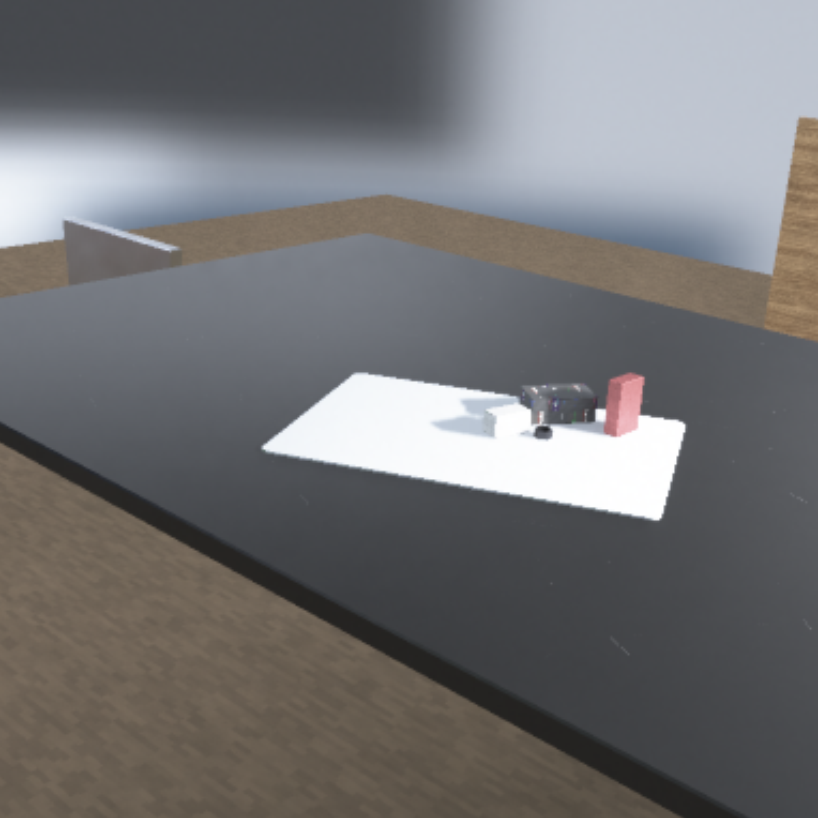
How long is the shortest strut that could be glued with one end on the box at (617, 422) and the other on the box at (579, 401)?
Around 28 mm.
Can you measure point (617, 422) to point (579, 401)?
Around 59 mm.
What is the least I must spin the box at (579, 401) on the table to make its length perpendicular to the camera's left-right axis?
Around 78°.
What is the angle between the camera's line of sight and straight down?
Around 68°.
